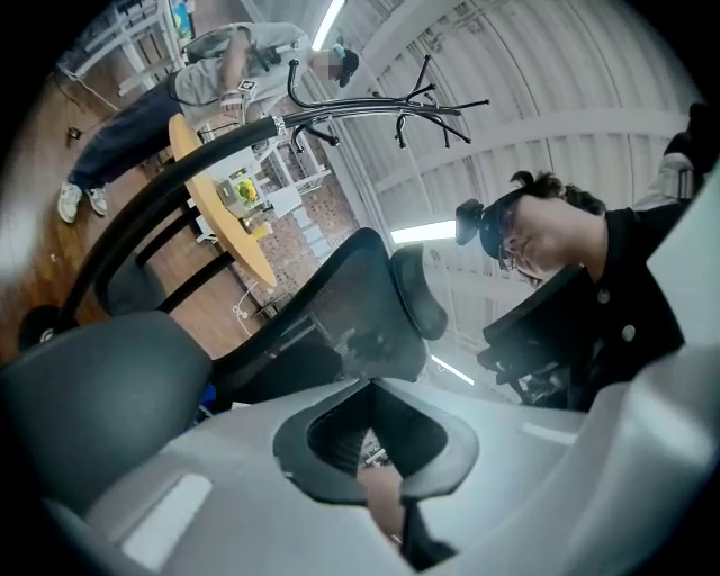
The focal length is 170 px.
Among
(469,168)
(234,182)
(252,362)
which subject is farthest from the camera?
(469,168)

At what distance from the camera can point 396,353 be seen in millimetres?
478

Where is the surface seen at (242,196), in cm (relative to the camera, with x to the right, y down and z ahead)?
(-62.3, -49.5, 71.5)

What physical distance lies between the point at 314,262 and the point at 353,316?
239.3 centimetres

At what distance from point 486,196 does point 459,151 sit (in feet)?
1.711

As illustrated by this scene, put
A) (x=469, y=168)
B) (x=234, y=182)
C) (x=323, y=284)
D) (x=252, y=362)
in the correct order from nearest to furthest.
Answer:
(x=252, y=362)
(x=323, y=284)
(x=234, y=182)
(x=469, y=168)

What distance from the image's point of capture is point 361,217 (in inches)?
106.07

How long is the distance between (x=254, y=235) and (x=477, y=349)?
326.4 centimetres

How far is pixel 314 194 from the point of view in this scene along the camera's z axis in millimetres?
2374

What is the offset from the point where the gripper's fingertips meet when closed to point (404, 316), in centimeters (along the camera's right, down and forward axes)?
(11.8, 2.3, 38.2)

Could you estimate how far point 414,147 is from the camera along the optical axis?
1628 millimetres

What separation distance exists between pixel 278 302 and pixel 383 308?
7.631 feet

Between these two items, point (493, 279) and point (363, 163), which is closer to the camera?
point (493, 279)

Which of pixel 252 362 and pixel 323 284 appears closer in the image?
pixel 252 362

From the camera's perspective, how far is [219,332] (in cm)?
109.7

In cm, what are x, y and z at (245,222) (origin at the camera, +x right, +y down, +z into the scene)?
(-61.7, -36.6, 76.7)

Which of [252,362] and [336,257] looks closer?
[252,362]

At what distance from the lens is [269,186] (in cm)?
204.6

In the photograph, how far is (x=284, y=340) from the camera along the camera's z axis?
0.273 m

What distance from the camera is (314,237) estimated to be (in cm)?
252.5

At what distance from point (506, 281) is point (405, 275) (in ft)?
6.373

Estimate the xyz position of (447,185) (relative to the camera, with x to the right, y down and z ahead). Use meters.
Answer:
(0.974, -1.213, 1.646)

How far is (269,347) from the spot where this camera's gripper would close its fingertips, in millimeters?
222

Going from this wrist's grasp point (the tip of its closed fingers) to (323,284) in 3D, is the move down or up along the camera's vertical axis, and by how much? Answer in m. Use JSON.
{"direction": "up", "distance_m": 0.066}

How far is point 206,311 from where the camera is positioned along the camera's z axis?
1.041 meters

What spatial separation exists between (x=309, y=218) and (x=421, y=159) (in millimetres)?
1740

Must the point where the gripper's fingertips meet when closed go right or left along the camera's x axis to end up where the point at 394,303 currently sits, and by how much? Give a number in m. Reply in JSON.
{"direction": "right", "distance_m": 0.081}
